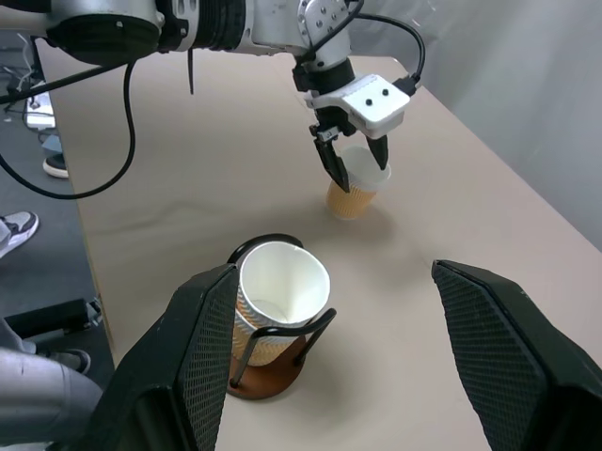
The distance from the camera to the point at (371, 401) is thirty-six centimetres.
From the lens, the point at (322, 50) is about thirty-four centimetres away.
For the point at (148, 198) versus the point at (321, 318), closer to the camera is the point at (321, 318).
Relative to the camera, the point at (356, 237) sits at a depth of forty-nine centimetres.
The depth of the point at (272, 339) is twenty-seven centimetres.
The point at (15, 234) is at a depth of one hundred nine centimetres.
